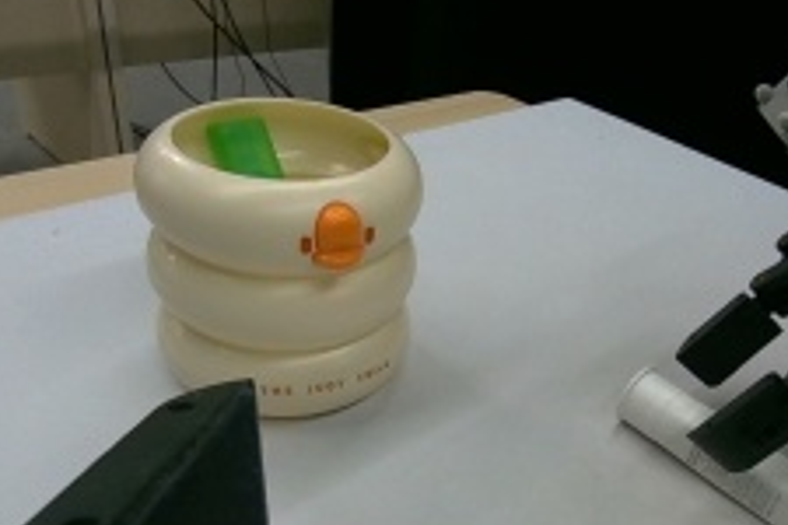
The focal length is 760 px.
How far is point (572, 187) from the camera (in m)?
0.525
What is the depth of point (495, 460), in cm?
29.8
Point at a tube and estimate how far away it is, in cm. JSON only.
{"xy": [674, 414], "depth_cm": 30.2}
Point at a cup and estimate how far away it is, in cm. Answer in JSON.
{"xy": [278, 253], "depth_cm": 24.7}
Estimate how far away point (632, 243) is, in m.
0.468
